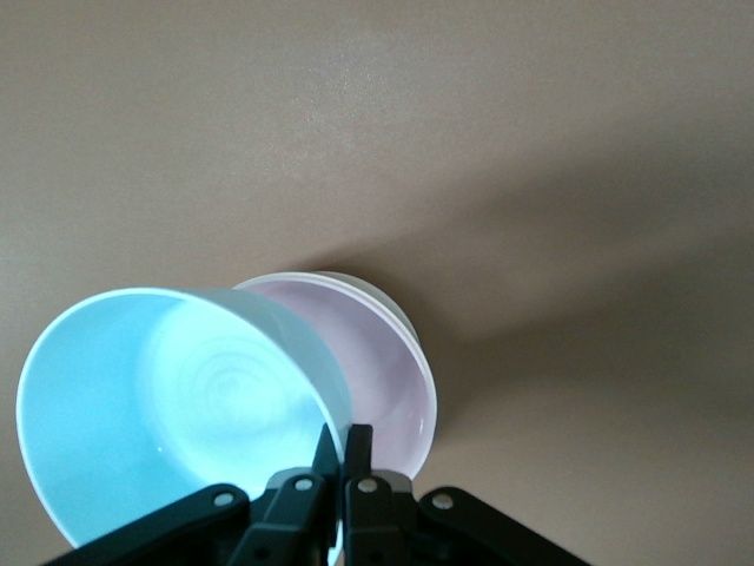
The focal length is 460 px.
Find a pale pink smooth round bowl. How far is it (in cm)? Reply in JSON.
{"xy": [395, 377], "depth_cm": 23.1}
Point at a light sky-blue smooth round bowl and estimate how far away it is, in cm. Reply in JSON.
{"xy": [177, 413], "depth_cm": 17.8}
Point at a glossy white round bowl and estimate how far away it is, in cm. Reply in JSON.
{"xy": [383, 295], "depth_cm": 22.7}
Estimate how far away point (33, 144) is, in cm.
24.3
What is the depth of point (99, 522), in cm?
15.2
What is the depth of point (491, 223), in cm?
21.8
